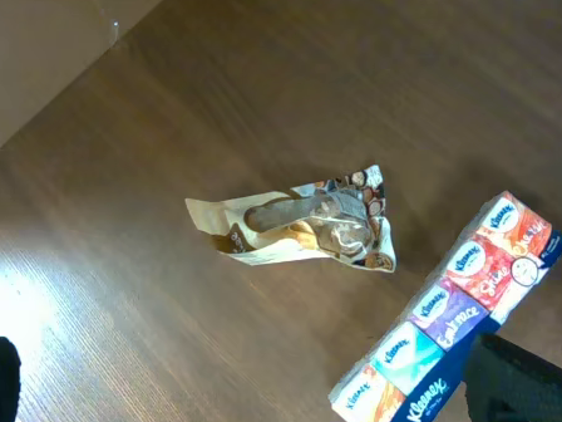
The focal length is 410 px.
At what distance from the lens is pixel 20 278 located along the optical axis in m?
0.46

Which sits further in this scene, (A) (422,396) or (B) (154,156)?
(B) (154,156)

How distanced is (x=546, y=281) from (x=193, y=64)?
1.570ft

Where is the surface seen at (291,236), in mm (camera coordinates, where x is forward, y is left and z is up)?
(404, -10, -25)

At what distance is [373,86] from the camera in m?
0.50

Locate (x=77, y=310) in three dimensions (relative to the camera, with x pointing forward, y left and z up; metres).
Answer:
(0.451, 0.233, -0.114)

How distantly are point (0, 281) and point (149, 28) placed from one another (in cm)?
37.1

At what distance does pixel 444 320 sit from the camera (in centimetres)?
37.7

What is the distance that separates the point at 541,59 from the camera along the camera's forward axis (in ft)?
1.65

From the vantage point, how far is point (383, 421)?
0.36 m

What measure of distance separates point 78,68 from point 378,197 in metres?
0.41

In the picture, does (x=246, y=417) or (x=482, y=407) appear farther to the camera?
(x=246, y=417)

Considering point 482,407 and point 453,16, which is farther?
point 453,16

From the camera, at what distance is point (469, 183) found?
1.536 feet

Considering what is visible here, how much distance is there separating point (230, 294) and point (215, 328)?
0.131 ft

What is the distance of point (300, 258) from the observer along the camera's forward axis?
1.451 feet

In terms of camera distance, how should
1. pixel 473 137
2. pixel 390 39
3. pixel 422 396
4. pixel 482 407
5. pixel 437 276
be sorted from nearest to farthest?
pixel 482 407, pixel 422 396, pixel 437 276, pixel 473 137, pixel 390 39

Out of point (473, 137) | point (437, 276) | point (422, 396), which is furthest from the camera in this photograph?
point (473, 137)

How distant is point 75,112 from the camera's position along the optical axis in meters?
0.51

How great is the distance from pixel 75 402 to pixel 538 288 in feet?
1.68

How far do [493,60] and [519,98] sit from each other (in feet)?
0.18

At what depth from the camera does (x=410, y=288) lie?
1.455ft

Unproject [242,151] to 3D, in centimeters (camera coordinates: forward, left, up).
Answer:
(48.8, 4.6, 7.1)
